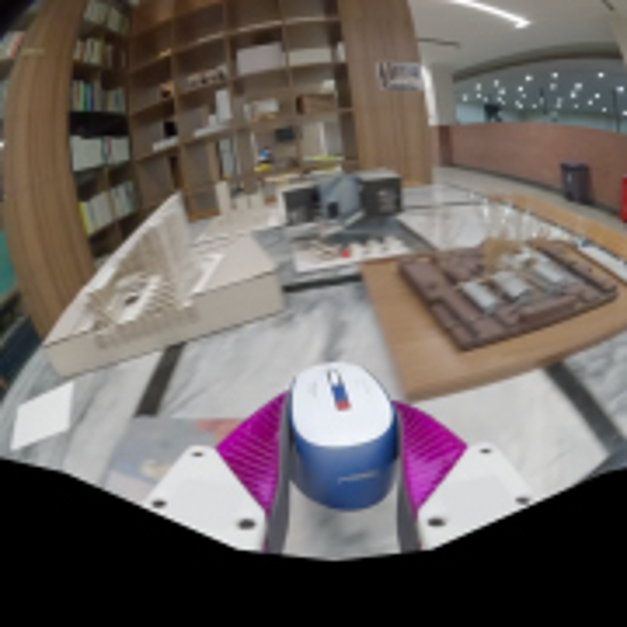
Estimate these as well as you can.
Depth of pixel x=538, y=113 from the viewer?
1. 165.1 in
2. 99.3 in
1
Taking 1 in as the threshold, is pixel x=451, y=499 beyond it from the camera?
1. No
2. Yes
2
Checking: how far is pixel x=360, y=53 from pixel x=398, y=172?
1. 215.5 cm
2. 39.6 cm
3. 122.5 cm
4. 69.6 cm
3
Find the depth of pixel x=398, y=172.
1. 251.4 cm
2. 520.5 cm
1
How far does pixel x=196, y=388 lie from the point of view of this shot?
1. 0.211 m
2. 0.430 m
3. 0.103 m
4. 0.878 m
2
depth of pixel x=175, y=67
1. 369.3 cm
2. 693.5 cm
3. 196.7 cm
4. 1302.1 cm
3
